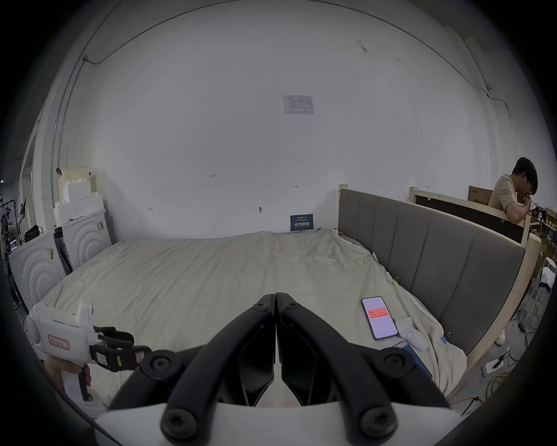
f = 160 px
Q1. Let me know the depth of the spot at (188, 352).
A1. 50mm

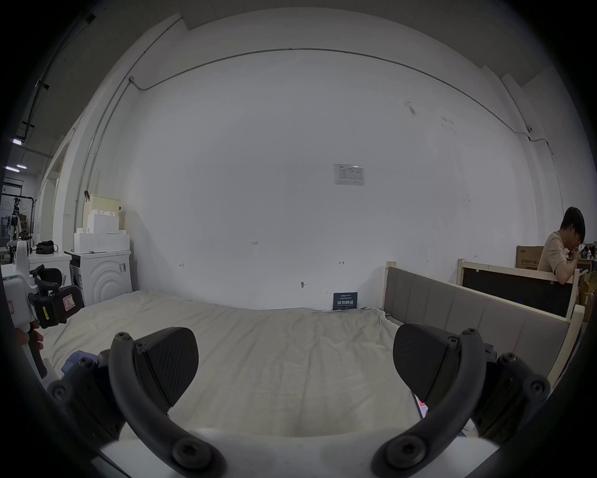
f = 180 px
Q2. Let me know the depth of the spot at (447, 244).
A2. 1172mm

